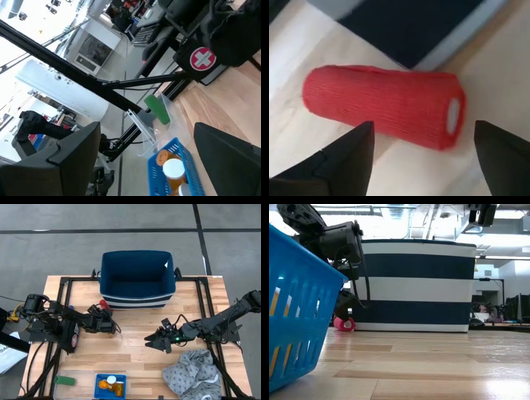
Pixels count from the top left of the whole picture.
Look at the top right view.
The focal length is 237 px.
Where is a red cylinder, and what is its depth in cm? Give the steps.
Location: (383, 106)
Edges: (377, 132), (389, 70)
Size in the image = sqrt((389 - 377)^2 + (132 - 70)^2) = 63 px
Physical size ≈ 3.8 cm
Depth = focal length * physical size / size in the image = 237 * 3.8 / 63 = 14.3 cm
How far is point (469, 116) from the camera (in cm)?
14.7
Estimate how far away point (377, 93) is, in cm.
13.6
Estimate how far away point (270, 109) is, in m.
0.232
